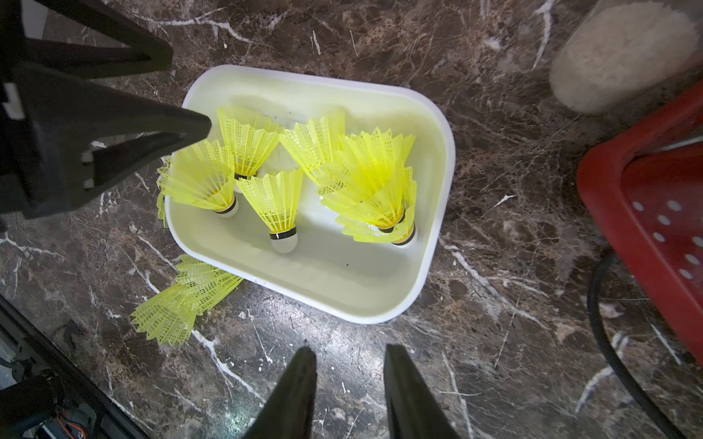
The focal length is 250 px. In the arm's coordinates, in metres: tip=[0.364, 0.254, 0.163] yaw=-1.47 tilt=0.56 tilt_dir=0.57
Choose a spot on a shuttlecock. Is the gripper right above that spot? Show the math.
Shuttlecock: pixel (272, 194)
Where the gripper would land: (392, 280)
Gap right in the picture ≈ -0.102 m
Gap up in the picture ≈ 0.073 m
Picture right, in the arm's axes = (cos(yaw), sin(yaw)) = (cos(-1.47), sin(-1.47)) = (0.101, -0.995)
Picture up, in the arm's axes = (-sin(yaw), cos(yaw)) = (0.995, 0.101)
Move = gap right × picture right + gap up × picture up = -0.102 × (0.101, -0.995) + 0.073 × (0.995, 0.101) = (0.062, 0.109) m
Goal = tip + move = (0.364, 0.254) + (0.062, 0.109) = (0.426, 0.363) m
Length of the move = √(0.062² + 0.109²) = 0.125 m
Lined up (within 0.02 m)? 0.125 ≥ 0.02, so no
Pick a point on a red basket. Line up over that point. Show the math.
Red basket: pixel (640, 186)
Where the gripper would land: (392, 280)
Gap right in the picture ≈ 0.154 m
Gap up in the picture ≈ 0.071 m
Picture right, in the arm's axes = (cos(yaw), sin(yaw)) = (cos(-1.47), sin(-1.47)) = (0.101, -0.995)
Picture up, in the arm's axes = (-sin(yaw), cos(yaw)) = (0.995, 0.101)
Move = gap right × picture right + gap up × picture up = 0.154 × (0.101, -0.995) + 0.071 × (0.995, 0.101) = (0.086, -0.146) m
Goal = tip + move = (0.364, 0.254) + (0.086, -0.146) = (0.450, 0.108) m
Length of the move = √(0.086² + (-0.146)²) = 0.169 m
Lined up before the move (within 0.02 m)? 0.169 ≥ 0.02, so no
